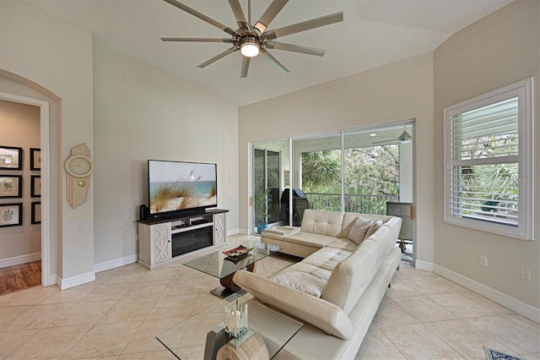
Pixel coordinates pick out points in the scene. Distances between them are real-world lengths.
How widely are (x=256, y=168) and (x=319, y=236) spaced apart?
267cm

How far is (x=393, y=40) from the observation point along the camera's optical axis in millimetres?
3229

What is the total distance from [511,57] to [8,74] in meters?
5.77

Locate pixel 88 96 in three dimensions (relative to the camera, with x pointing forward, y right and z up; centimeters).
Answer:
(308, -252, 115)

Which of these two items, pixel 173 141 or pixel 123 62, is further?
pixel 173 141

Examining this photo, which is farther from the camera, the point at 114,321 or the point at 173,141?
the point at 173,141

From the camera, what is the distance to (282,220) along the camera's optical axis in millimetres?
5359

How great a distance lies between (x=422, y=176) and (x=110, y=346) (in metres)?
4.39

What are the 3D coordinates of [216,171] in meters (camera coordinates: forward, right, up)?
(5.00, -1.21, 0.20)

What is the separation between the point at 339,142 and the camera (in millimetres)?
4523

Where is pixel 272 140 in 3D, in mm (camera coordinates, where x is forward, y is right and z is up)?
(5422, 72, 957)

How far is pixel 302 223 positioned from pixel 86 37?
14.3 ft

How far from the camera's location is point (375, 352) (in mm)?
1823

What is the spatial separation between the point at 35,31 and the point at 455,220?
594 cm

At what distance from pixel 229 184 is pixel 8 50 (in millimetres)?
4045

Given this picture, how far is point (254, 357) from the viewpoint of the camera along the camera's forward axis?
1.20m

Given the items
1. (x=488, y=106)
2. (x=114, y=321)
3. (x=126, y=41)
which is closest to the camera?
(x=114, y=321)

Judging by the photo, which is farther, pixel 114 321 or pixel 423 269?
pixel 423 269

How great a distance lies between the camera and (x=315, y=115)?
4688 millimetres

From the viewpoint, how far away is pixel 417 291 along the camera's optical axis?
2.83 metres

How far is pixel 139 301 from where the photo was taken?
8.54ft

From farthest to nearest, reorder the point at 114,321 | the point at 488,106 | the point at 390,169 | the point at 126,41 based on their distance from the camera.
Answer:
the point at 390,169
the point at 126,41
the point at 488,106
the point at 114,321

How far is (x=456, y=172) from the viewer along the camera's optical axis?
10.2 feet
